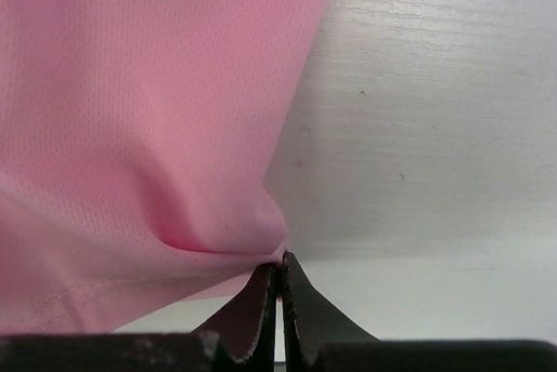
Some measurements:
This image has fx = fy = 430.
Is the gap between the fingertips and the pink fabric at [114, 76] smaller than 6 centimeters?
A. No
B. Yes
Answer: A
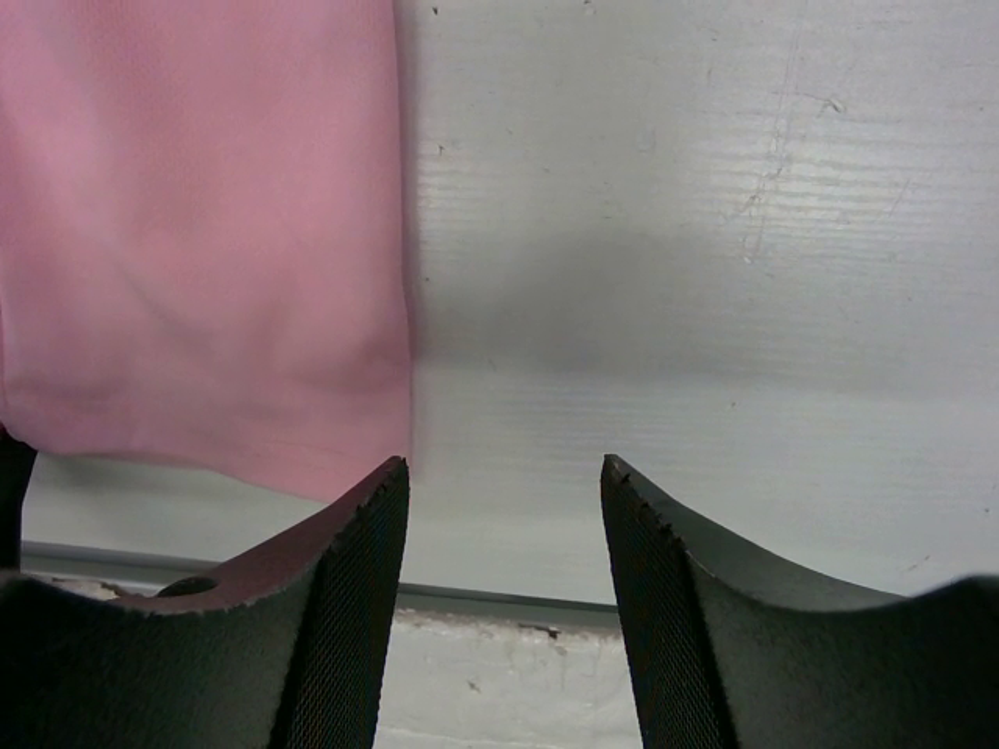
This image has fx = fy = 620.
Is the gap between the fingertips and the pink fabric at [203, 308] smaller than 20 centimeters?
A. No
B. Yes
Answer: B
